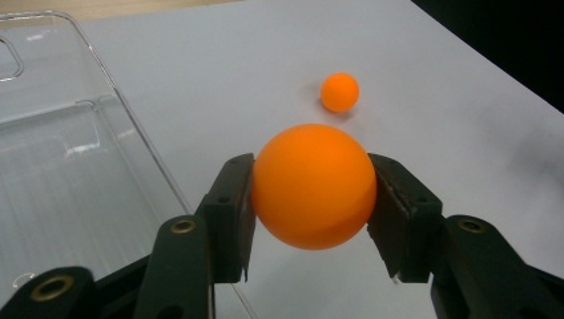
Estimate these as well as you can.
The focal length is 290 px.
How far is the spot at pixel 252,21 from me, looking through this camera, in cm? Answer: About 36.5 cm.
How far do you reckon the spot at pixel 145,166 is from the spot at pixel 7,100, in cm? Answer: About 11.8 cm.
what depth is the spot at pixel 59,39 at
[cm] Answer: About 26.6 cm.
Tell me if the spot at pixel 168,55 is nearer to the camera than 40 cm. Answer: Yes.
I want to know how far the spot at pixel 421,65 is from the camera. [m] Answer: About 0.421 m.
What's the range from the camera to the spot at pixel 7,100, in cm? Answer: About 22.0 cm.
